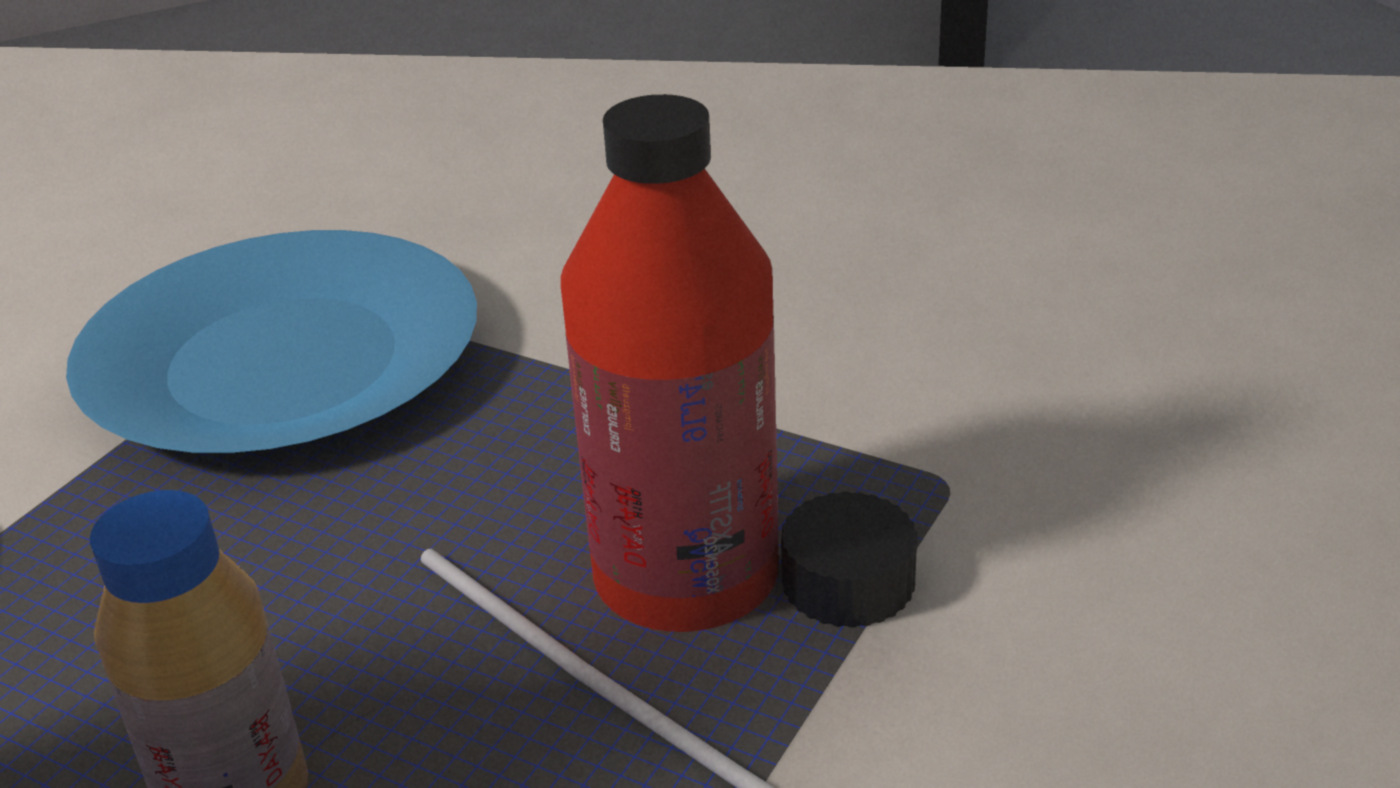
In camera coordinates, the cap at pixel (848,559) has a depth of fifty-one centimetres.
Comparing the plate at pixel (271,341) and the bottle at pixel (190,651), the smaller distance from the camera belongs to the bottle.
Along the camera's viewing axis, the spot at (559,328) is sixty-seven centimetres out.
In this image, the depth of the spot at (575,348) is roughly forty-seven centimetres.
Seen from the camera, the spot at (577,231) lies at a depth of seventy-four centimetres.
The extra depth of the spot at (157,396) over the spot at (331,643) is eleven centimetres.
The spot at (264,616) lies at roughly forty-four centimetres from the camera.
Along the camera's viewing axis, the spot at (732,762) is forty-seven centimetres out.
